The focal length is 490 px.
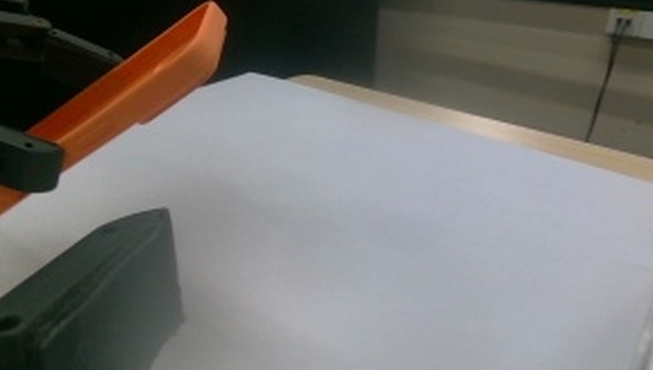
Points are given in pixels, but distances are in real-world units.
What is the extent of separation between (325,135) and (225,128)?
0.343 feet

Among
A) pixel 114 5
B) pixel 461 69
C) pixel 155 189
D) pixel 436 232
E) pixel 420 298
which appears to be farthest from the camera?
pixel 461 69

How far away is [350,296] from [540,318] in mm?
104

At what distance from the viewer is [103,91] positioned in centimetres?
27.1

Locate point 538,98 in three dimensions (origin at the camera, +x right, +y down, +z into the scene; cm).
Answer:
(67.3, -27.3, 150.4)

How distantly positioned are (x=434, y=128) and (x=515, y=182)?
0.128 metres

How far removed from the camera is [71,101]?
276 mm

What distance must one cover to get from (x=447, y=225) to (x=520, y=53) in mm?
1336

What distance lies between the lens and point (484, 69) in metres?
1.588

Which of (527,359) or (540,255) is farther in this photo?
(540,255)

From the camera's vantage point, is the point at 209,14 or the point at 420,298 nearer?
the point at 209,14

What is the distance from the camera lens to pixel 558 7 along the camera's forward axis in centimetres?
136.7

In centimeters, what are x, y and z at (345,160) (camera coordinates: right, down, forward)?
(1.8, -2.2, 44.0)

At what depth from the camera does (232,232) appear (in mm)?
343

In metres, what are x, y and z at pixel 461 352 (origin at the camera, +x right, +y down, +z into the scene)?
(0.067, 0.083, 0.237)

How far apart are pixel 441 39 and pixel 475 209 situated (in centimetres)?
142.4

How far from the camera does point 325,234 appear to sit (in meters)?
0.334

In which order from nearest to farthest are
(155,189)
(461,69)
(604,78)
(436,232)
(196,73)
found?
(196,73), (436,232), (155,189), (604,78), (461,69)

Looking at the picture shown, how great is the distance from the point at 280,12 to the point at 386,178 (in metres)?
1.284

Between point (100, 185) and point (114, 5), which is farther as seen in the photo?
point (114, 5)

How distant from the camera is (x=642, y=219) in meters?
0.333

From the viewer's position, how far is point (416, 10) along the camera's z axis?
1676 millimetres

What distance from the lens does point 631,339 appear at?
237mm
